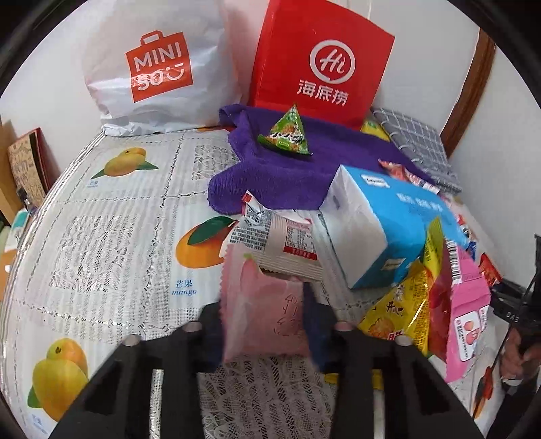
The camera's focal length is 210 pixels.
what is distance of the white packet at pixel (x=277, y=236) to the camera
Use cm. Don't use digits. fourteen centimetres
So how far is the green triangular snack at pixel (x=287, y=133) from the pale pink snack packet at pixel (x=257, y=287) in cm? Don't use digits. twenty-two centimetres
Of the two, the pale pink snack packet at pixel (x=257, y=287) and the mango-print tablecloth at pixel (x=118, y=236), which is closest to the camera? the pale pink snack packet
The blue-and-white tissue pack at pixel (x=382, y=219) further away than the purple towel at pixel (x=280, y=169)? no
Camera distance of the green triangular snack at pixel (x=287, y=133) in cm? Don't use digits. twenty-five centimetres
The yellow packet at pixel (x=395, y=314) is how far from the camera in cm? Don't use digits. ten centimetres
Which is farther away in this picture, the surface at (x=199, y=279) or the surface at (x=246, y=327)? the surface at (x=199, y=279)
